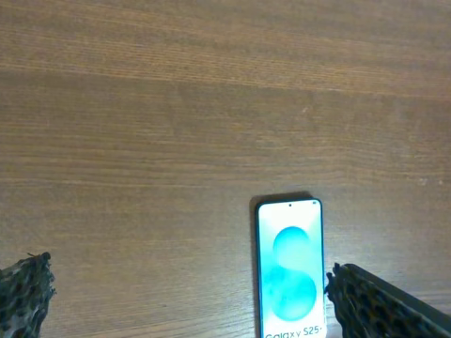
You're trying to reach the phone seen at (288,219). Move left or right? Right.
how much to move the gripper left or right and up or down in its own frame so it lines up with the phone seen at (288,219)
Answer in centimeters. Right 10 centimetres, down 12 centimetres.
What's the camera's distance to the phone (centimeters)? 32 centimetres.
